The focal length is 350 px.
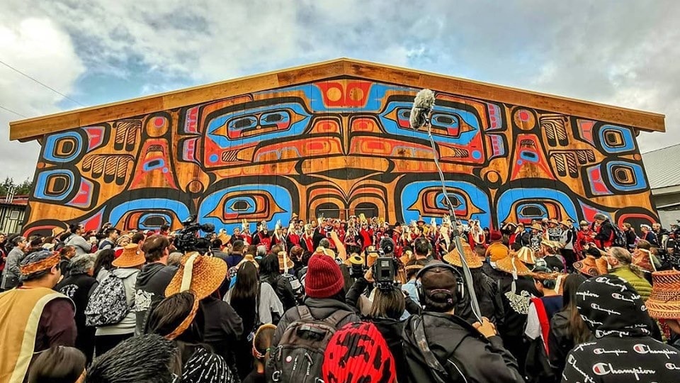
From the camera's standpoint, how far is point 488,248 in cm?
536

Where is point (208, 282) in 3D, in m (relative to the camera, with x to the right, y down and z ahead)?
(-1.00, 0.69, 2.63)

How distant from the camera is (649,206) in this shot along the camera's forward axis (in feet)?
54.2

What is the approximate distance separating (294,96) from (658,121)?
60.5ft

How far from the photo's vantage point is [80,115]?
56.6ft

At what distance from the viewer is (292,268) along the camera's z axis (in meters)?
5.77

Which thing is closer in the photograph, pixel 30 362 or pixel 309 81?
pixel 30 362

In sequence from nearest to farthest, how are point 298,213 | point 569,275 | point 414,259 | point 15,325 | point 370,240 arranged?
point 15,325 → point 569,275 → point 414,259 → point 370,240 → point 298,213

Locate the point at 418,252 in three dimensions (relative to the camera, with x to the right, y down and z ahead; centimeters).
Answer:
(97, 75, 427)

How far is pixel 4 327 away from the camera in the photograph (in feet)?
7.31

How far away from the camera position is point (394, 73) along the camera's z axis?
1708cm

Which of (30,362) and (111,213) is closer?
(30,362)

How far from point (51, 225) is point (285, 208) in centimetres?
1084

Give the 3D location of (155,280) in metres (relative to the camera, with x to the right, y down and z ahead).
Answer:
(-1.63, 0.79, 3.06)

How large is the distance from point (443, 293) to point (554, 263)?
8.28 ft

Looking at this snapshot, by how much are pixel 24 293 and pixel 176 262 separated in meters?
1.29

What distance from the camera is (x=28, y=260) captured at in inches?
104

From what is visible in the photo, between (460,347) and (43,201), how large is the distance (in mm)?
20507

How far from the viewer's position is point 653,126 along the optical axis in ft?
57.6

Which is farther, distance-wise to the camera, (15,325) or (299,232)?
(299,232)

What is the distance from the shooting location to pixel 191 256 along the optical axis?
2.74 metres

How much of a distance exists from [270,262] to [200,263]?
131cm

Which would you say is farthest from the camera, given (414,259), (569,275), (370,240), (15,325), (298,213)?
(298,213)
